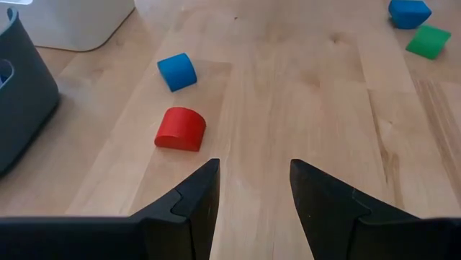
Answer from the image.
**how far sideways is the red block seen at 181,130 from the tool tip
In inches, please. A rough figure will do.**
Left: 2 inches.

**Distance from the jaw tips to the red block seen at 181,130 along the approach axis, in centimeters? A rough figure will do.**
8 centimeters.

